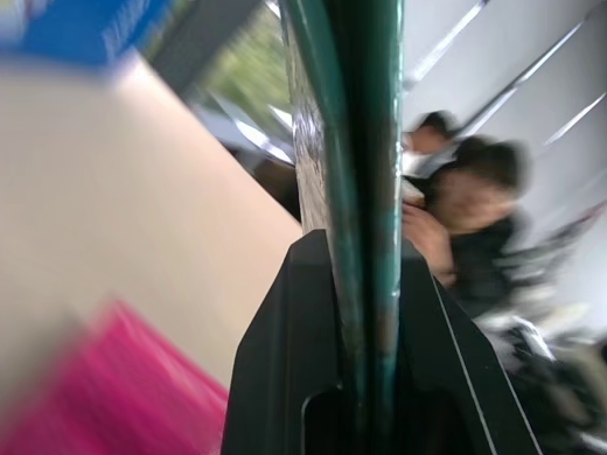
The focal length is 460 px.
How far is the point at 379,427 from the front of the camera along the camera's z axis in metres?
0.066

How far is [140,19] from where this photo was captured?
1.693 ft

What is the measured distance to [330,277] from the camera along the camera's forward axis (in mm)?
72

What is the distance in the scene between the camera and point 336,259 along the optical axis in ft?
0.203

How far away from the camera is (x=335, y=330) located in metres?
0.065

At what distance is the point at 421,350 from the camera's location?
0.063 meters

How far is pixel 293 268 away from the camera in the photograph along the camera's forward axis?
2.91 inches
